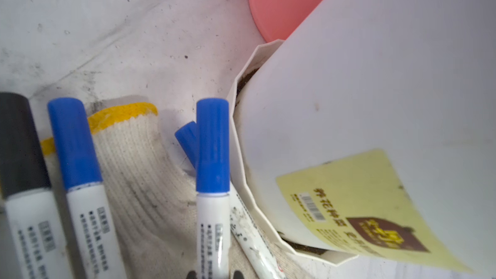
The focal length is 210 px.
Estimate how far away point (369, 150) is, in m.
0.068
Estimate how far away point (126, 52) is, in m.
0.125
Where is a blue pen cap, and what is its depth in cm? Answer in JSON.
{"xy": [80, 171], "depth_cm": 8.3}
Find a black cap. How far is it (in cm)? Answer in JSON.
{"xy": [22, 171], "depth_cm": 7.5}
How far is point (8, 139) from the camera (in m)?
0.075
